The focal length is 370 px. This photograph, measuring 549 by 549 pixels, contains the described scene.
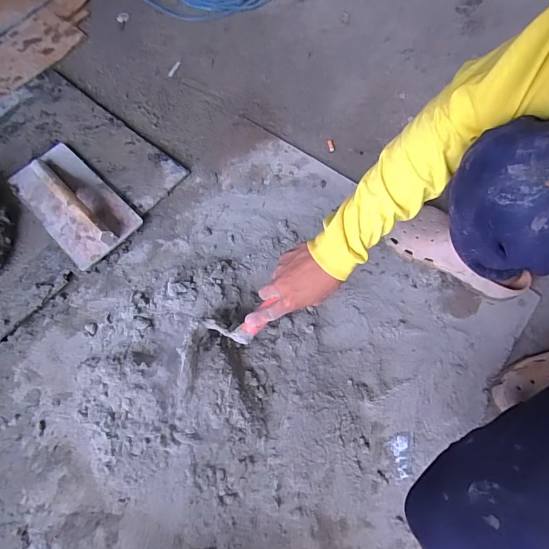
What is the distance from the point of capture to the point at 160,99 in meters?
0.900

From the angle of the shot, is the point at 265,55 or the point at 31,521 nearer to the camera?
the point at 31,521

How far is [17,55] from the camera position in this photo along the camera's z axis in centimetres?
96.3

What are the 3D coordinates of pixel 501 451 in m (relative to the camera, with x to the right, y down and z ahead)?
(0.241, 0.187, 0.403)

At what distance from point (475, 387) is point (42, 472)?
713mm

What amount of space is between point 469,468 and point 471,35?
1053 mm

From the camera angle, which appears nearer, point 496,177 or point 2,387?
point 496,177

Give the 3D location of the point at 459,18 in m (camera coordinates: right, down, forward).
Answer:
(0.505, -0.698, 0.962)

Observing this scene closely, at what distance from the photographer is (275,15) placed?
3.172ft

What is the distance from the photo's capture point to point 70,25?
3.233ft

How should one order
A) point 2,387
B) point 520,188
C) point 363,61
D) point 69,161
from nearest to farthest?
point 520,188
point 2,387
point 69,161
point 363,61

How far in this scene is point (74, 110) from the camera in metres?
0.878

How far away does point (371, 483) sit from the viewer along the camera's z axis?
0.580 meters

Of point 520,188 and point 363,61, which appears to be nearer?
point 520,188

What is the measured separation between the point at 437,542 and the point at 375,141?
2.391 ft

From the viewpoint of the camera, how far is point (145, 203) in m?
0.777

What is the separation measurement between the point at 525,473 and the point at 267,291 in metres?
0.338

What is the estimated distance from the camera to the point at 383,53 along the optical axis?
91.8cm

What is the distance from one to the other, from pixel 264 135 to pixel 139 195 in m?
0.310

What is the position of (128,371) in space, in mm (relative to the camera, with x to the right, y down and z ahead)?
(-235, 155, 610)

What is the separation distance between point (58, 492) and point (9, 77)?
0.980 m

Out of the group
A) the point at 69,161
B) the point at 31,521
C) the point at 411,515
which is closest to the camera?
the point at 411,515

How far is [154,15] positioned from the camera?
98.4cm
